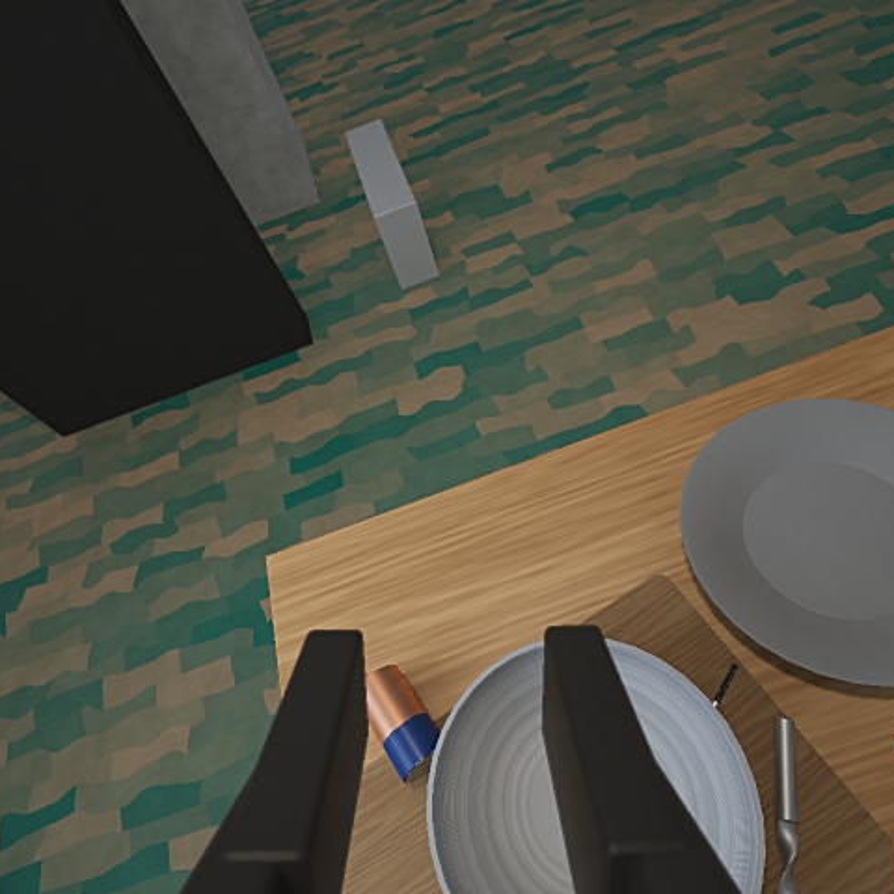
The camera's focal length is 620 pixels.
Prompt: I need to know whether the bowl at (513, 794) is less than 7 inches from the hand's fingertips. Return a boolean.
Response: false

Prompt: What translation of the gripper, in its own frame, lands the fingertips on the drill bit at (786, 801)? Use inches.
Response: 7 inches right, then 8 inches down, then 7 inches forward

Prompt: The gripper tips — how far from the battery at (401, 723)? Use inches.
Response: about 12 inches

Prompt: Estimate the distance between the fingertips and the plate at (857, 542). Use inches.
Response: about 16 inches

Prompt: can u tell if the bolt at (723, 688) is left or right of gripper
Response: right

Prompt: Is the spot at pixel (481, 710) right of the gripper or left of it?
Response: right

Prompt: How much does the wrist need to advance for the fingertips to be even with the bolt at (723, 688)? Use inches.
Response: about 9 inches

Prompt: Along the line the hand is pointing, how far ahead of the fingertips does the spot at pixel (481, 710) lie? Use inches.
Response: about 9 inches

